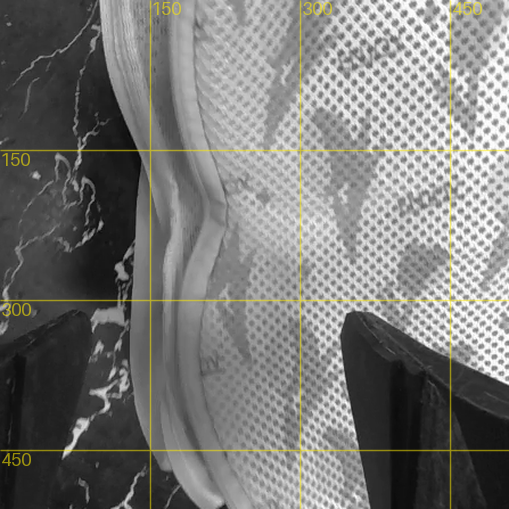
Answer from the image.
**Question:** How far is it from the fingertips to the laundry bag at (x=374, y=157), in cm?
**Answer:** 7.8 cm.

